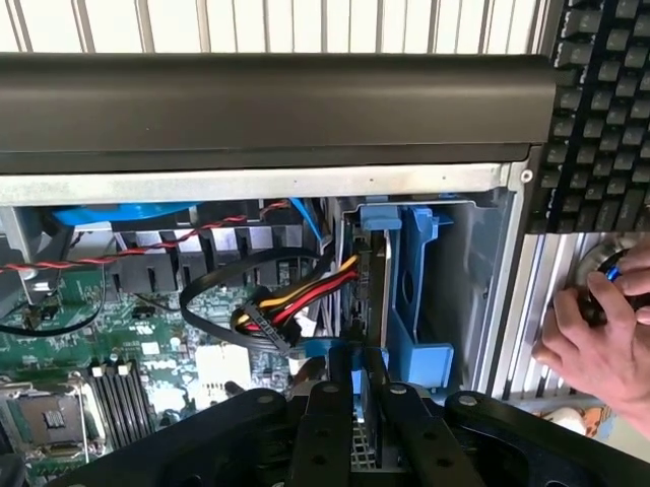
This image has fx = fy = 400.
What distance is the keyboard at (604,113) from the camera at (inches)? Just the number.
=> 11.3
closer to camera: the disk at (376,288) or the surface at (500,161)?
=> surface at (500,161)
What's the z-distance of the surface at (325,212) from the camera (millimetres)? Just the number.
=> 236
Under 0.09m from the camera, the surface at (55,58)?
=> no
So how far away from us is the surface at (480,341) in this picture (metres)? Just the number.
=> 0.196
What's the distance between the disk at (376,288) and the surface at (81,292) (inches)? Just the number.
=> 10.0
